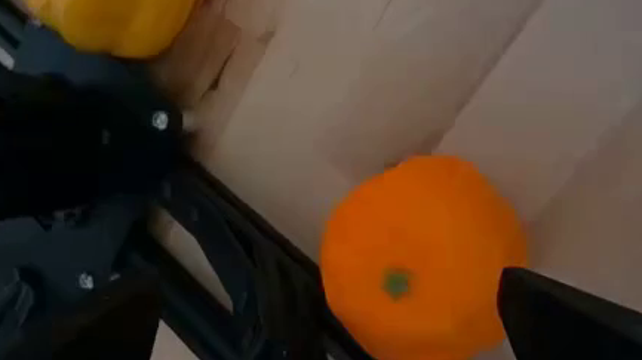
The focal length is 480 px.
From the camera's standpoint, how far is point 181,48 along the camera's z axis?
25.0 cm

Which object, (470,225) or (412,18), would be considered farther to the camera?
(412,18)

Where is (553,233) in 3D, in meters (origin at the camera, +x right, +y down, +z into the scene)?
(0.090, 0.021, 0.189)

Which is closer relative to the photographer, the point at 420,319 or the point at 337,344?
the point at 420,319

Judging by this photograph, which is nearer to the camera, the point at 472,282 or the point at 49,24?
the point at 472,282

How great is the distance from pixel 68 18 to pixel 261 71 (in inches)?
3.50

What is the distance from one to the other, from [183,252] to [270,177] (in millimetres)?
70

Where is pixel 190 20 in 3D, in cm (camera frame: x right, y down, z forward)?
(-6.7, -8.2, 24.6)

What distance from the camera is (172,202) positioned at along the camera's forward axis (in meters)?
0.236

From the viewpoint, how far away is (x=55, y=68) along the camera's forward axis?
10.29 inches

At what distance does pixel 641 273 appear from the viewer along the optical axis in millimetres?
179

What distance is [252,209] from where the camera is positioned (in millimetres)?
241

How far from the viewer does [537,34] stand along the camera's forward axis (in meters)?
0.185

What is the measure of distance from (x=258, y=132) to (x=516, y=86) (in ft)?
0.380

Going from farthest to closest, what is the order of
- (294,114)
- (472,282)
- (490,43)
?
(294,114)
(490,43)
(472,282)

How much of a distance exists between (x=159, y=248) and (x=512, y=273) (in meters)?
0.207

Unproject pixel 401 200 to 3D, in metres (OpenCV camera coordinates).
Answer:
(0.026, 0.007, 0.160)

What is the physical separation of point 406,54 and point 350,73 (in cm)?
2.5

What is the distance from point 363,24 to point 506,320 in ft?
0.476

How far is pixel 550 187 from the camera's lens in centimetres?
18.8

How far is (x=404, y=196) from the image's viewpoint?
160 mm

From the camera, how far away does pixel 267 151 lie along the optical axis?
23.5 centimetres

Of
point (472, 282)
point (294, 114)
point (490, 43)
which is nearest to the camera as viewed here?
point (472, 282)
